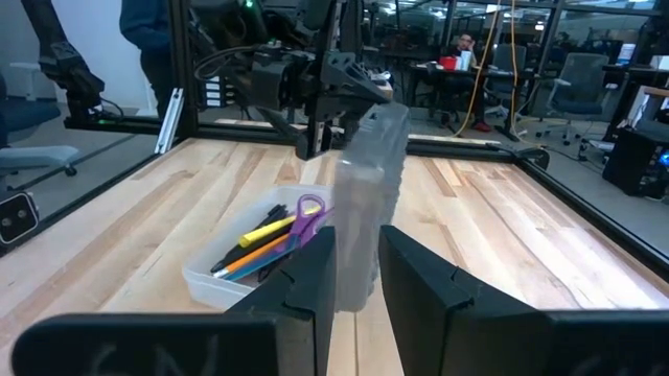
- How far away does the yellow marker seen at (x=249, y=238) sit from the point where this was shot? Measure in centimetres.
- 36.2 cm
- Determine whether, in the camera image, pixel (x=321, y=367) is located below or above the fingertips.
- below
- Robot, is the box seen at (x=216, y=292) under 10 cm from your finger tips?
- no
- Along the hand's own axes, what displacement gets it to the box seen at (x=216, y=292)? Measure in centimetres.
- left by 11.6 cm, then down by 13.6 cm, then forward by 15.3 cm
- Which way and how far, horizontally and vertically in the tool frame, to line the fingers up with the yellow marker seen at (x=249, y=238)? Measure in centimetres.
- left by 10.2 cm, then down by 12.1 cm
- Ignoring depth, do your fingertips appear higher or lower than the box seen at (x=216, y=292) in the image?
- higher
